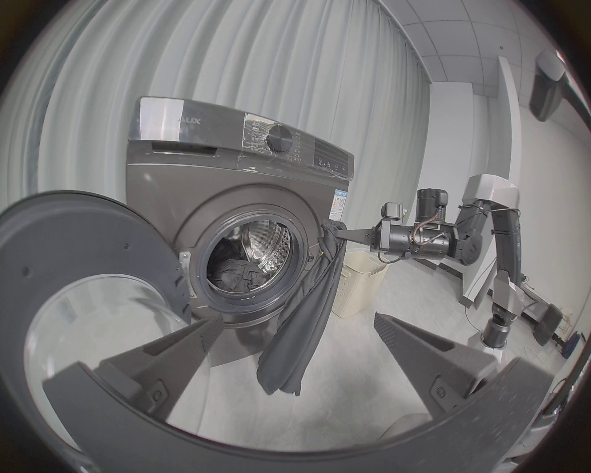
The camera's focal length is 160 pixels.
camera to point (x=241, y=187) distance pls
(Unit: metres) 0.336 m
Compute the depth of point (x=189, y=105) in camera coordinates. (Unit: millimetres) 206 mm
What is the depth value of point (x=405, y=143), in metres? 1.423 m
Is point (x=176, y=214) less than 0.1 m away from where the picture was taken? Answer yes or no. No
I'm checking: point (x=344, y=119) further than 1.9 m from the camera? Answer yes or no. No
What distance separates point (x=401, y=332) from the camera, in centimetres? 6.5 cm
